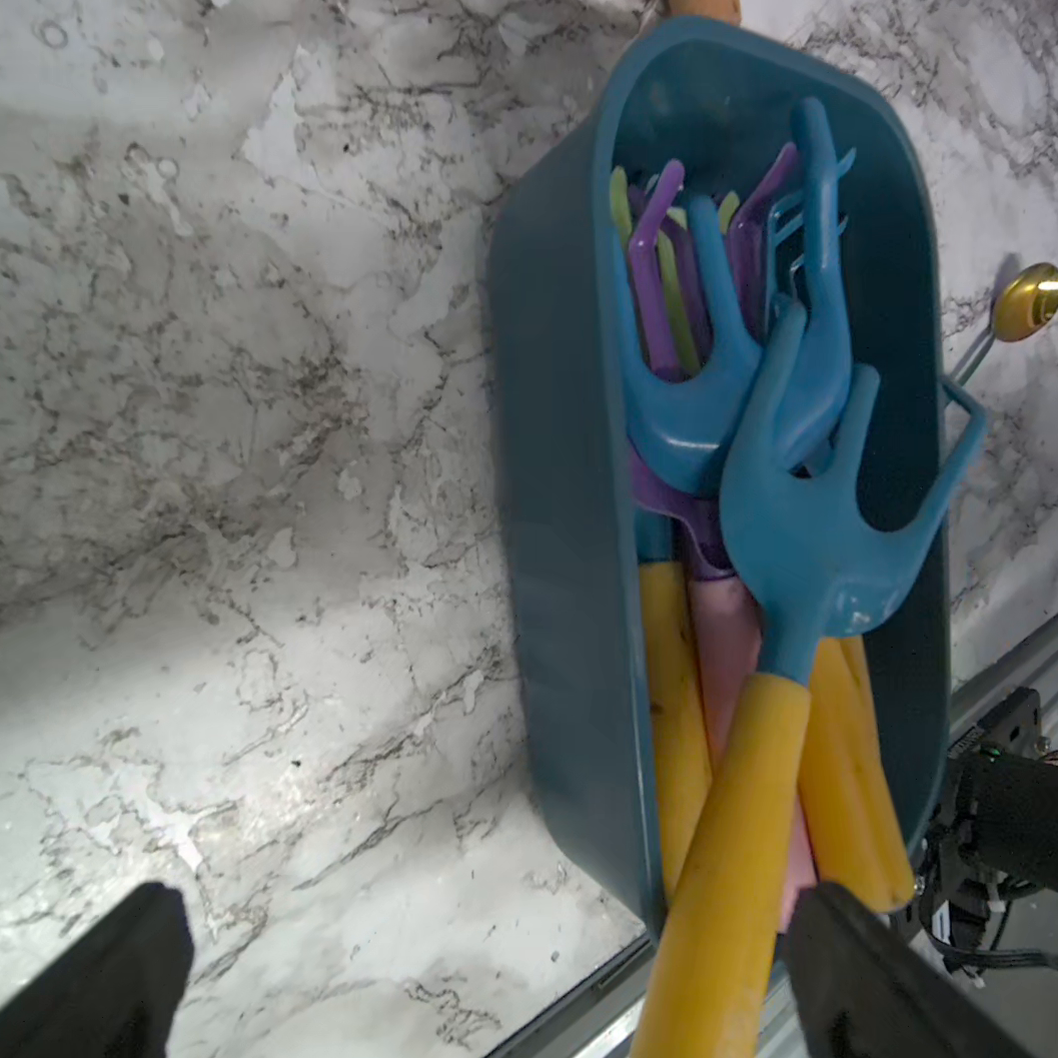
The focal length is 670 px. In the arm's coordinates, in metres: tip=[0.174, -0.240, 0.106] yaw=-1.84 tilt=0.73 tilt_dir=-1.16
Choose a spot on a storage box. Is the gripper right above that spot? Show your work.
Storage box: at (568, 545)
Going straight down, the gripper lands at: (263, 731)
Offset right in the image ≈ 0.068 m
Offset up in the image ≈ 0.045 m
Image right, in the arm's axes = (cos(yaw), sin(yaw)) = (cos(-1.84), sin(-1.84)) = (-0.266, -0.964)
Image up, in the arm's axes = (-sin(yaw), cos(yaw)) = (0.964, -0.266)
Move = offset right · image right + offset up · image up = 0.068 · (-0.266, -0.964) + 0.045 · (0.964, -0.266) = (0.025, -0.078) m
New position = tip + move = (0.174, -0.240) + (0.025, -0.078) = (0.199, -0.318) m
Distance to move = √(0.025² + (-0.078)²) = 0.082 m
Lined up (within 0.02 m)? 0.082 ≥ 0.02, so no
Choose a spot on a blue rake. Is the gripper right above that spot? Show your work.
Blue rake: at (793, 545)
Going straight down, the gripper lands at: (263, 731)
Offset right in the image ≈ 0.120 m
Offset up in the image ≈ 0.044 m
Image right, in the arm's axes = (cos(yaw), sin(yaw)) = (cos(-1.84), sin(-1.84)) = (-0.266, -0.964)
Image up, in the arm's axes = (-sin(yaw), cos(yaw)) = (0.964, -0.266)
Move = offset right · image right + offset up · image up = 0.120 · (-0.266, -0.964) + 0.044 · (0.964, -0.266) = (0.010, -0.127) m
New position = tip + move = (0.174, -0.240) + (0.010, -0.127) = (0.184, -0.367) m
Distance to move = √(0.010² + (-0.127)²) = 0.127 m
Lined up (within 0.02 m)? 0.127 ≥ 0.02, so no
